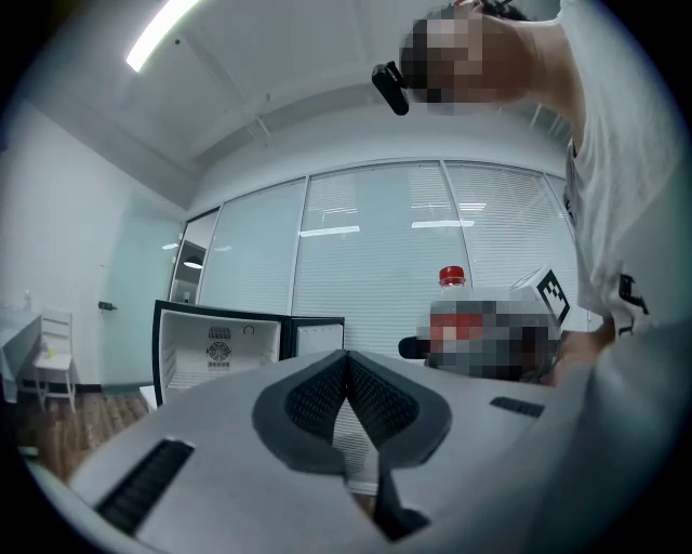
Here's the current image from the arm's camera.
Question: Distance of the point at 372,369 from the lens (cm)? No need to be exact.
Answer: The point at 372,369 sits about 8 cm away.

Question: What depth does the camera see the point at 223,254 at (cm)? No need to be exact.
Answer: It's roughly 126 cm from the lens.

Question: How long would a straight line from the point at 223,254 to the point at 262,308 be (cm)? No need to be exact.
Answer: Around 72 cm, point to point.

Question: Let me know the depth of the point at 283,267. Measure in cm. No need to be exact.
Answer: I'd estimate 105 cm.

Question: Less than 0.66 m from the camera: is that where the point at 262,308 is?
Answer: no

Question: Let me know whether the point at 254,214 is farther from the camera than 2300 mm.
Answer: no

